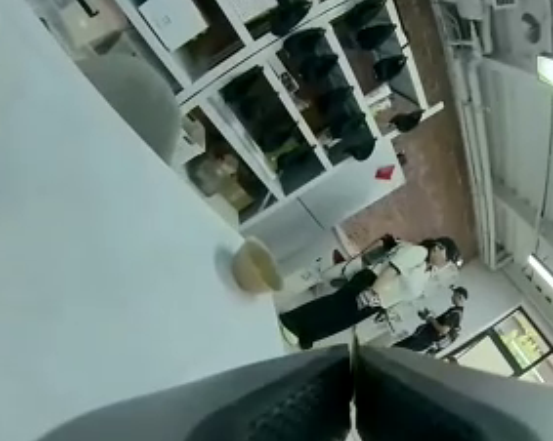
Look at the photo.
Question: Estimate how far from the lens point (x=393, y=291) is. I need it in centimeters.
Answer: 230.9 cm

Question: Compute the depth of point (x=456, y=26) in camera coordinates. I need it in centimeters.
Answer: 210.5 cm

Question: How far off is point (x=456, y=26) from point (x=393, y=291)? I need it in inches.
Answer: 101.2 in

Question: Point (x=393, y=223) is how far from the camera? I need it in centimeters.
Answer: 400.2 cm

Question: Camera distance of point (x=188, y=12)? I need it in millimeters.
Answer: 1524 mm

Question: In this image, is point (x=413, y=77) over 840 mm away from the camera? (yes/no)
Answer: yes

